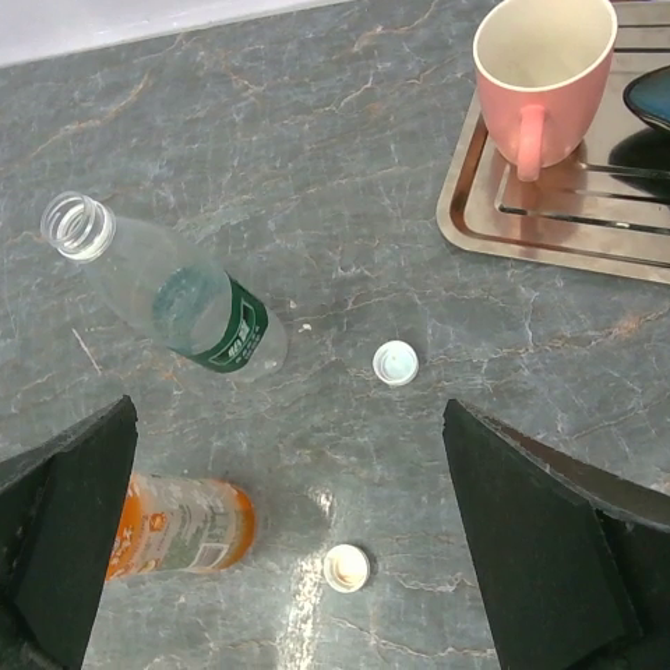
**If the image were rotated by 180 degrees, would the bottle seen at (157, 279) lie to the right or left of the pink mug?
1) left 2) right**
2)

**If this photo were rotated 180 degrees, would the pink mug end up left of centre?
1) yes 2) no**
1)

